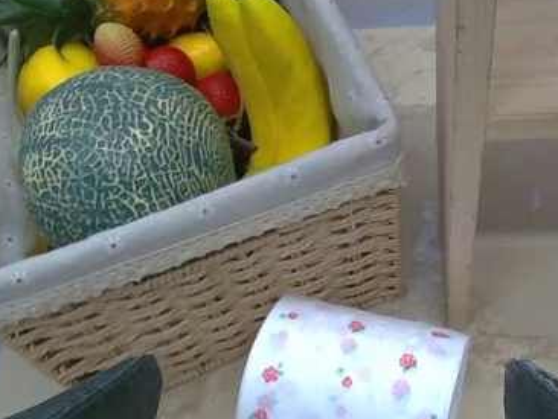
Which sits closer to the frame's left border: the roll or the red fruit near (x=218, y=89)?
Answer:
the red fruit
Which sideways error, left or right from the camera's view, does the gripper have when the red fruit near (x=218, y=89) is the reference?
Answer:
right
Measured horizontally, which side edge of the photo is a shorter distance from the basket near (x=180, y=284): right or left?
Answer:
left
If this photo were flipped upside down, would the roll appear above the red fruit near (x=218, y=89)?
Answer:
yes
